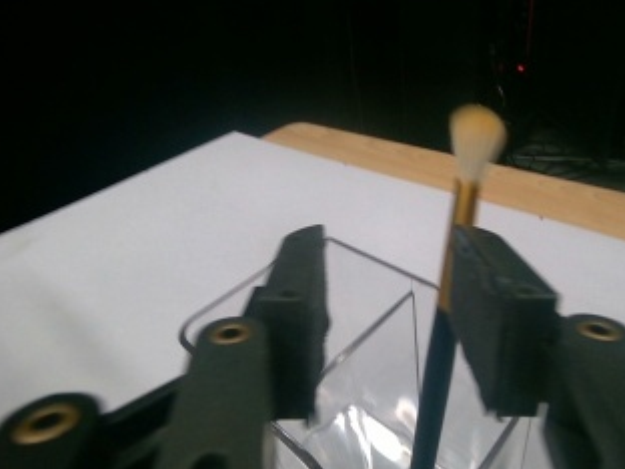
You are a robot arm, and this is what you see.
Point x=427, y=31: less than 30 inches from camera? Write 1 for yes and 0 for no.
0
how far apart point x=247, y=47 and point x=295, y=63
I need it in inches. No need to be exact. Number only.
7
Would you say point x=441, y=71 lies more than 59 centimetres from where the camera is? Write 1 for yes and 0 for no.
1
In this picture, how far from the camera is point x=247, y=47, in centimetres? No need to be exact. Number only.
108
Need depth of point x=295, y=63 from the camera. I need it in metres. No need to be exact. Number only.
1.21
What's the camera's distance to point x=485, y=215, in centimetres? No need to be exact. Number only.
33
